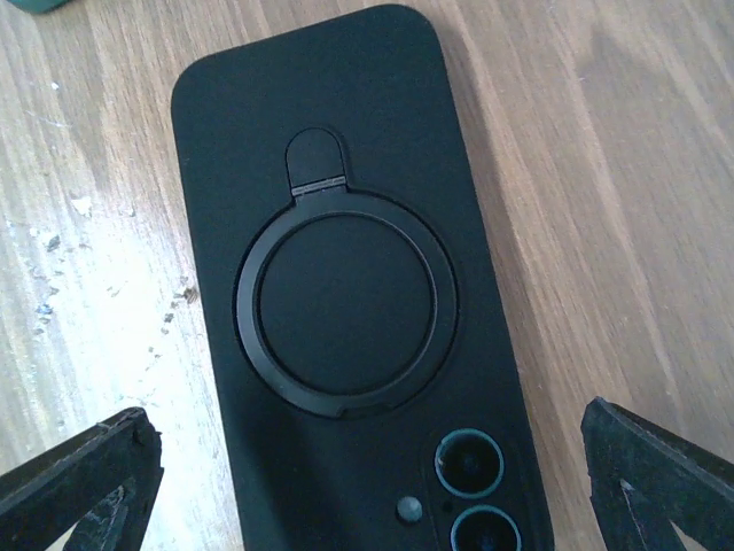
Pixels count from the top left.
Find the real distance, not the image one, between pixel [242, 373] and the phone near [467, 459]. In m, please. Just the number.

0.059

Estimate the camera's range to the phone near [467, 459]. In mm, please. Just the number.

105

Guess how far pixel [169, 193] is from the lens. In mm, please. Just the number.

133

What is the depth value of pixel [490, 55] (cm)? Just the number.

12.2

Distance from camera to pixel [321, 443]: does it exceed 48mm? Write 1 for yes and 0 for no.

1

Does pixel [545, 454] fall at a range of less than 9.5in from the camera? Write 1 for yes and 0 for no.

1

